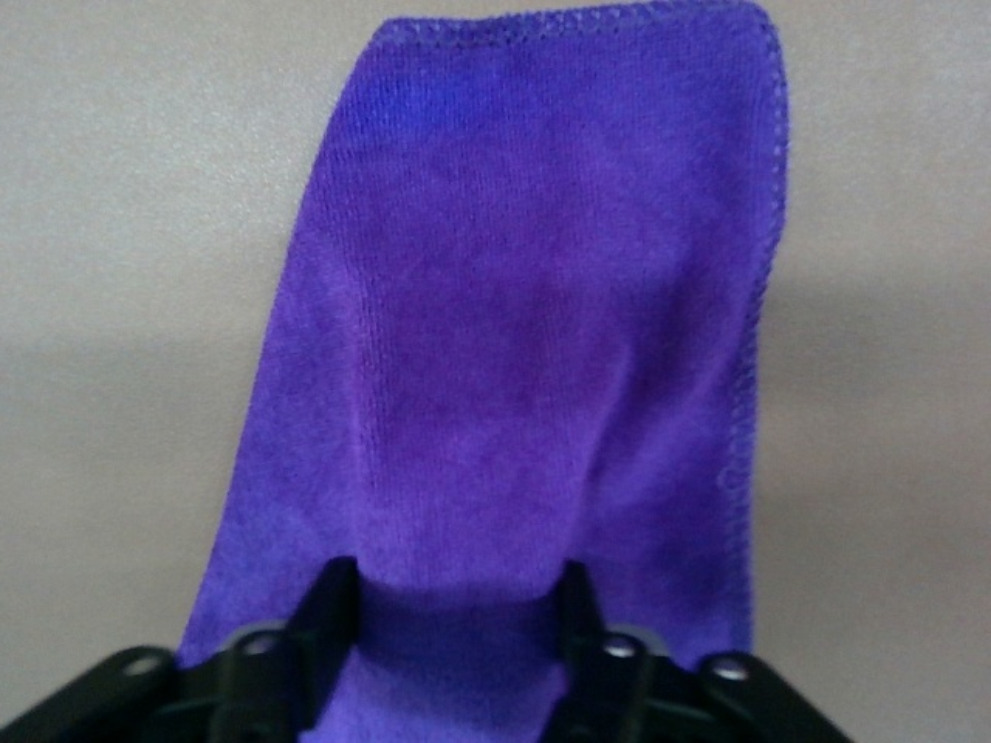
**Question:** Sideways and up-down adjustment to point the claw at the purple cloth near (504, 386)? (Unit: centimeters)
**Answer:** 1.2 to the right, 6.0 up

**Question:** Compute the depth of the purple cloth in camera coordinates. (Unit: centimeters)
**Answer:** 13.7

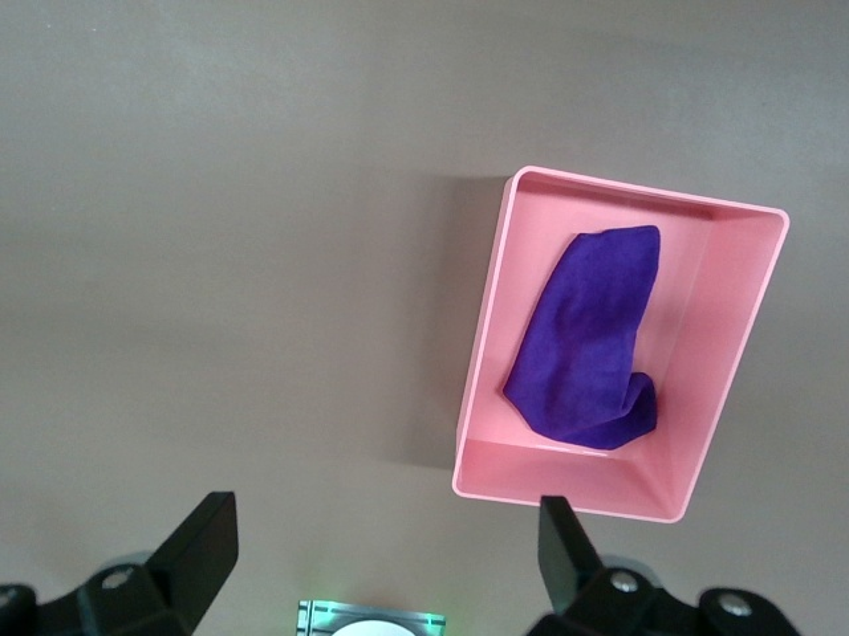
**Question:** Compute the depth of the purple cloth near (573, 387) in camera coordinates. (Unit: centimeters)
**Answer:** 55.1

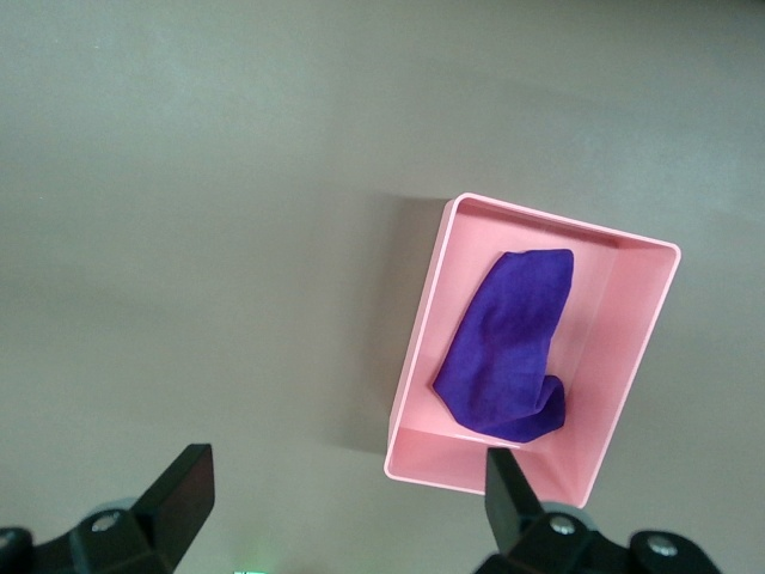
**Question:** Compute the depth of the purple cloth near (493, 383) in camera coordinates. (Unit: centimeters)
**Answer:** 56.7

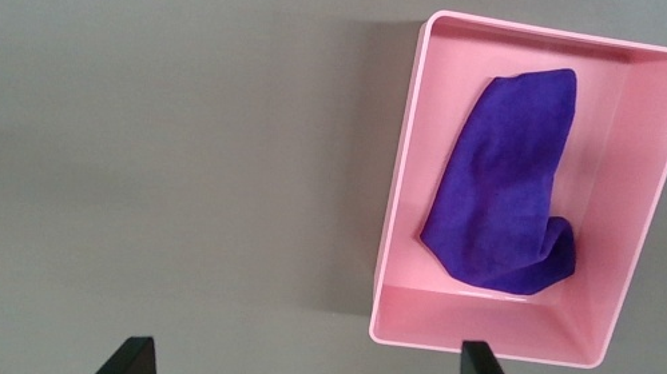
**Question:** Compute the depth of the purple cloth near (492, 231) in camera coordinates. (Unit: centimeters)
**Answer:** 55.1

